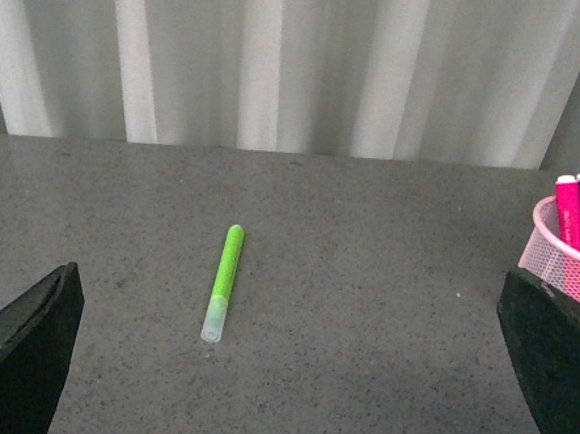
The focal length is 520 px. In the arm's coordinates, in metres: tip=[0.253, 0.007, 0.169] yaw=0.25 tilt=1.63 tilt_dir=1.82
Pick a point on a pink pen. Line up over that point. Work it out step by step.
Pink pen: pixel (570, 216)
Where the gripper would land: below the image
Offset right in the image ≈ 0.245 m
Offset up in the image ≈ 0.251 m
Image right, in the arm's axes = (cos(yaw), sin(yaw)) = (cos(0.25), sin(0.25)) = (0.969, 0.247)
Image up, in the arm's axes = (-sin(yaw), cos(yaw)) = (-0.247, 0.969)
Move = offset right * image right + offset up * image up = 0.245 * (0.969, 0.247) + 0.251 * (-0.247, 0.969) = (0.175, 0.304) m
Goal = tip + move = (0.253, 0.007) + (0.175, 0.304) = (0.428, 0.311) m
Distance to move = sqrt(0.175^2 + 0.304^2) = 0.351 m
Lined up before the move (within 0.02 m)? 0.351 >= 0.02, so no
